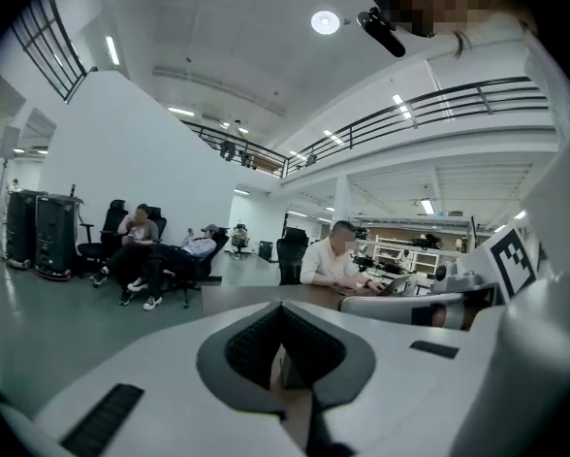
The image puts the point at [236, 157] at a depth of 4.33 meters.
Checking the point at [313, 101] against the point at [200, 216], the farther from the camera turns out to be the point at [313, 101].
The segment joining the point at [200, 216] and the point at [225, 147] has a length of 2.92 meters.
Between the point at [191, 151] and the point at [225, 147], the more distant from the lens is the point at [225, 147].
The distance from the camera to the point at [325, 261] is 1.14 meters.
